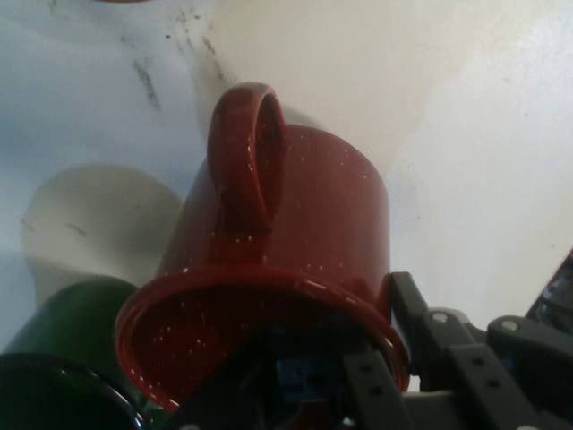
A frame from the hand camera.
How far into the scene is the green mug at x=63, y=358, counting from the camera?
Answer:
8.5 inches
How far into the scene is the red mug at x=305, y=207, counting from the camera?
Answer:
6.2 inches
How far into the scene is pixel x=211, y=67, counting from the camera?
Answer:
9.8 inches
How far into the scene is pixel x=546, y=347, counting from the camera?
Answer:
5.1 inches
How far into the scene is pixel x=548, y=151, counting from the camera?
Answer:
10.1 inches
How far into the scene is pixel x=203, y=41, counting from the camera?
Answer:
9.6 inches
